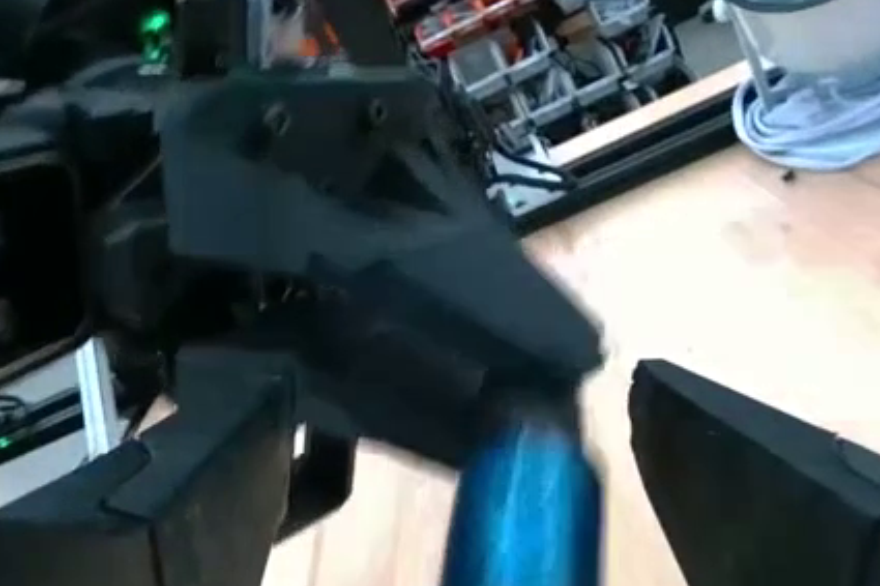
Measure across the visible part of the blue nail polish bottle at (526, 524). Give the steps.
True size ~ 1.9 cm
Edge pixels: (452, 523), (601, 526)
Apparent size = sqrt((601 - 452)**2 + (526 - 523)**2) = 149 px
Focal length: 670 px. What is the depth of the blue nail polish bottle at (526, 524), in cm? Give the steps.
Distance from the camera = focal length * true size / apparent size = 670 * 1.9 / 149 = 8.5 cm
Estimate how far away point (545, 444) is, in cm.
8.9
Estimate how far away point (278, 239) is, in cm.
11.5
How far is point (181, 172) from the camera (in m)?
0.11
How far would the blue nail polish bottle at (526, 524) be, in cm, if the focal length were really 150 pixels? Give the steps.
Distance from the camera = focal length * true size / apparent size = 150 * 1.9 / 149 = 1.9 cm
